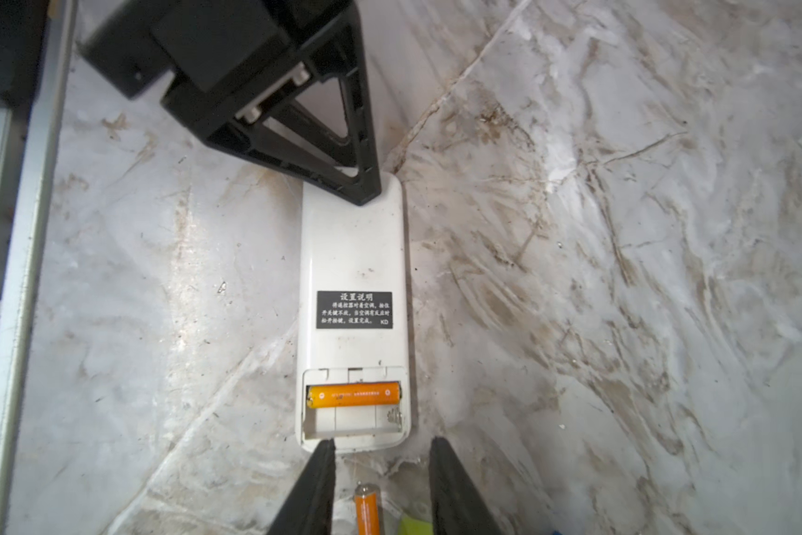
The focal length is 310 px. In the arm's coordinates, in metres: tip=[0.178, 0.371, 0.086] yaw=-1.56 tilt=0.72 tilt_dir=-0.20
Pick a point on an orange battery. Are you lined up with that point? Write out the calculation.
Orange battery: pixel (367, 392)
Going straight down, the gripper lands at: (357, 419)
Error right in the image ≈ 0.004 m
Error up in the image ≈ 0.011 m
Image right, in the arm's axes = (cos(yaw), sin(yaw)) = (cos(-1.56), sin(-1.56)) = (0.011, -1.000)
Image up, in the arm's axes = (-sin(yaw), cos(yaw)) = (1.000, 0.011)
Move = error right × image right + error up × image up = 0.004 × (0.011, -1.000) + 0.011 × (1.000, 0.011) = (0.011, -0.004) m
Goal = tip + move = (0.178, 0.371) + (0.011, -0.004) = (0.189, 0.367) m
Length of the move = √(0.011² + (-0.004)²) = 0.012 m
Lined up (within 0.02 m)? 0.012 < 0.02, so yes
